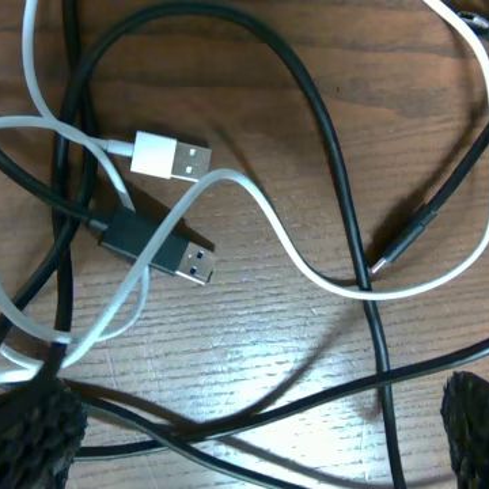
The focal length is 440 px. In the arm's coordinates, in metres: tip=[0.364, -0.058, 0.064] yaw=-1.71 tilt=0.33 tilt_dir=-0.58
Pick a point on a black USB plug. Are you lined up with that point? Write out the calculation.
Black USB plug: pixel (184, 258)
Spot straight below the gripper: (228, 305)
Gap right in the image ~ -0.016 m
Gap up in the image ~ 0.019 m
Image right, in the arm's axes = (cos(yaw), sin(yaw)) = (cos(-1.71), sin(-1.71)) = (-0.139, -0.990)
Image up, in the arm's axes = (-sin(yaw), cos(yaw)) = (0.990, -0.139)
Move = gap right * image right + gap up * image up = -0.016 * (-0.139, -0.990) + 0.019 * (0.990, -0.139) = (0.021, 0.013) m
Goal = tip + move = (0.364, -0.058) + (0.021, 0.013) = (0.385, -0.045) m
Length of the move = sqrt(0.021**2 + 0.013**2) = 0.025 m
Lined up (within 0.02 m)? 0.025 >= 0.02, so no
